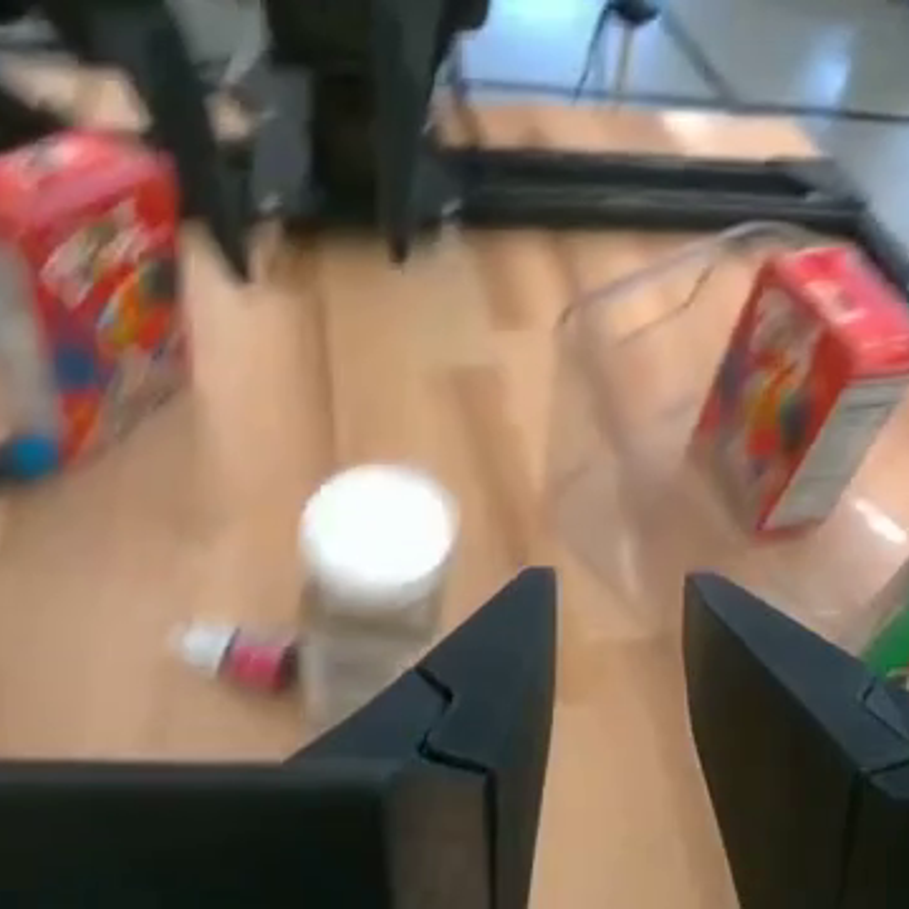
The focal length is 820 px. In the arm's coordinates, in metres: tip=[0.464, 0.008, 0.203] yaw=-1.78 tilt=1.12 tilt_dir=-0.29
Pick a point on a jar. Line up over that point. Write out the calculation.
Jar: at (374, 544)
Where the gripper would land: below the image
Offset right in the image ≈ -0.046 m
Offset up in the image ≈ 0.083 m
Image right, in the arm's axes = (cos(yaw), sin(yaw)) = (cos(-1.78), sin(-1.78)) = (-0.208, -0.978)
Image up, in the arm's axes = (-sin(yaw), cos(yaw)) = (0.978, -0.208)
Move = offset right × image right + offset up × image up = -0.046 × (-0.208, -0.978) + 0.083 × (0.978, -0.208) = (0.091, 0.028) m
Goal = tip + move = (0.464, 0.008) + (0.091, 0.028) = (0.555, 0.036) m
Distance to move = √(0.091² + 0.028²) = 0.095 m
Lined up already (within 0.02 m)? 0.095 ≥ 0.02, so no
